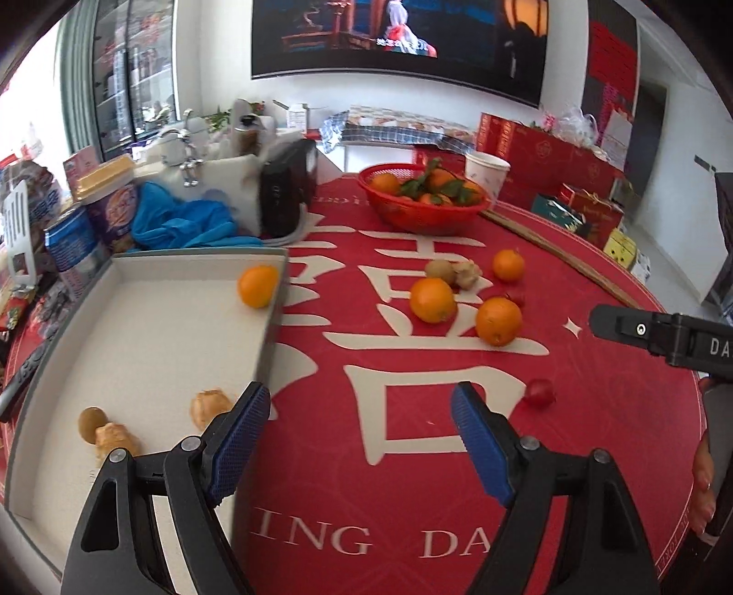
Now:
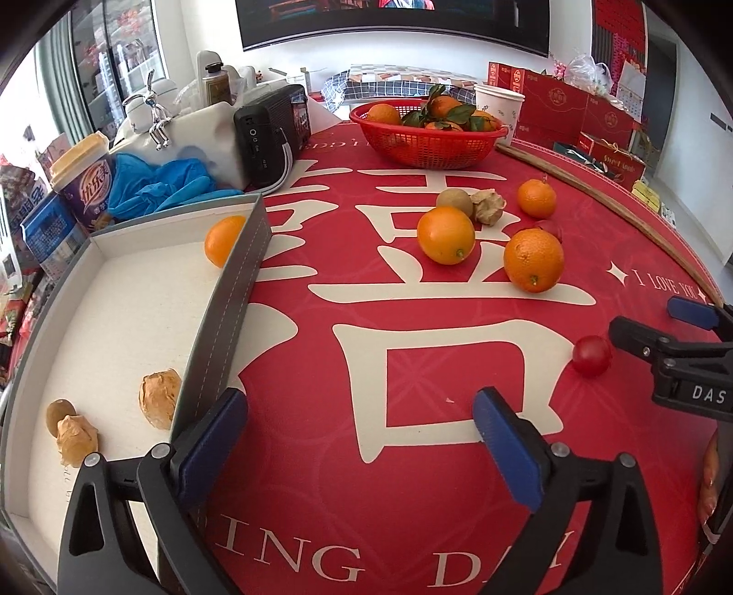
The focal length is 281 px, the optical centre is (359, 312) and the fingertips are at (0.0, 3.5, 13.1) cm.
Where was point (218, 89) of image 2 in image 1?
[249, 142]
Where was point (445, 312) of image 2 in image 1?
[429, 359]
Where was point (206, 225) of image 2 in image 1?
[235, 268]
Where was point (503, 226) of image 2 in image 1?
[478, 290]
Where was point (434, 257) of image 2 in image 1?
[422, 317]
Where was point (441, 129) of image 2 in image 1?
[434, 204]
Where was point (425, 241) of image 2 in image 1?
[415, 304]
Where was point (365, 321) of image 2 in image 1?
[368, 364]
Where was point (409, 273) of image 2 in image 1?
[402, 328]
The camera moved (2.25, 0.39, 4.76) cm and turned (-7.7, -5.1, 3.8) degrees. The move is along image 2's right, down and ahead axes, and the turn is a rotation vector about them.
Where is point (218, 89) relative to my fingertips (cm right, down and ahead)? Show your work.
Same point in image 1: (249, 142)
Lens distortion: too large to triangulate
Depth by eye ≈ 16.8 cm
Right of the camera ≈ -12.5 cm
Down from the camera ≈ -19.9 cm
Offset = (right, down, depth) - fingertips = (-12.5, -19.9, 16.8) - (0.0, 3.5, 13.1) = (-12.5, -23.4, 3.7) cm
Between the fingers? no
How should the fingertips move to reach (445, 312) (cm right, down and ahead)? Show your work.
Same point in image 1: (429, 359)
Lens distortion: small
Without the rotation = (429, 359) rotated by (7.7, 5.1, -3.8) degrees = (457, 316)
Disparity in x = 457 - 445 = 12 px
Pixels from centre = 457 - 359 = 98 px
Depth = (focal length * move right - pixels from centre * move ahead) / disparity = (281 * 2.25 - 98 * 4.76) / 12 = (632.25 - 466.48) / 12 = 165.77 / 12 = 13.8 cm
Right of the camera ≈ 4.4 cm
Down from the camera ≈ 0.0 cm
Offset = (right, down, depth) - fingertips = (4.4, 0.0, 13.8) - (0.0, 3.5, 13.1) = (4.4, -3.5, 0.7) cm
Between the fingers? no
